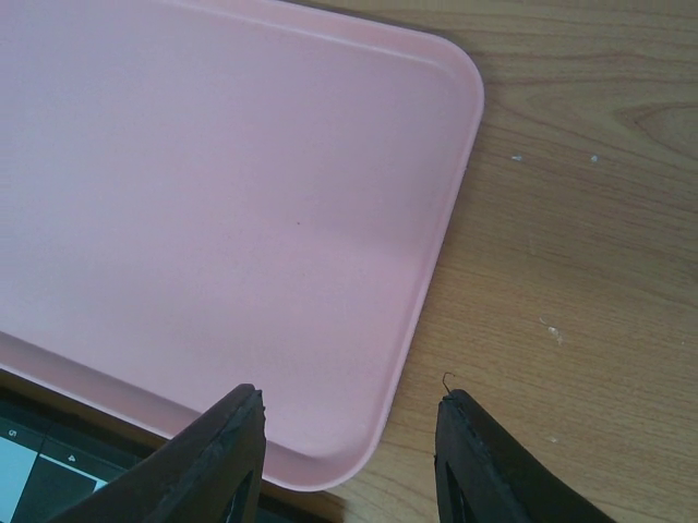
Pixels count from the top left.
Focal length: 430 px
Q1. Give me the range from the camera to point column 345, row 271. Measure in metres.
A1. 0.206

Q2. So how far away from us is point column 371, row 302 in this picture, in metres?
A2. 0.203

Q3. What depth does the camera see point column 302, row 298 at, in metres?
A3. 0.207

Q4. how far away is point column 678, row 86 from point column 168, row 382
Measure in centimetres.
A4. 28.5

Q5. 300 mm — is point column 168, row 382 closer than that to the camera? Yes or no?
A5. Yes.

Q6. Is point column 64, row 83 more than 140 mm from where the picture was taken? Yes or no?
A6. Yes.

